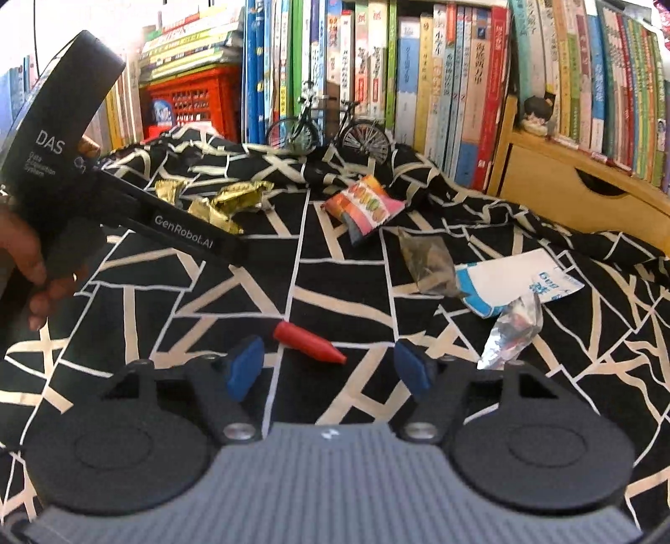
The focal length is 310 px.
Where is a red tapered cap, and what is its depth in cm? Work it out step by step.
Location: (308, 341)
Endpoints: (274, 328), (346, 361)
Span in the image = √((346 - 274)² + (361 - 328)²) = 79 px
Physical span ≈ 4.5 cm
Distance from the camera = focal length × physical span / span in the image = 310 × 4.5 / 79 = 17.7 cm
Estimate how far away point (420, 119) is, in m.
0.361
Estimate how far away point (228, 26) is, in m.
0.327
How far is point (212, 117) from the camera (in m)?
0.417
